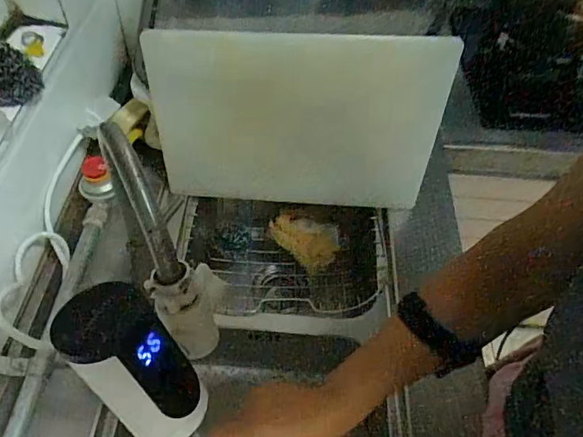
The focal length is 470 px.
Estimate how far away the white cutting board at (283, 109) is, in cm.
66.0
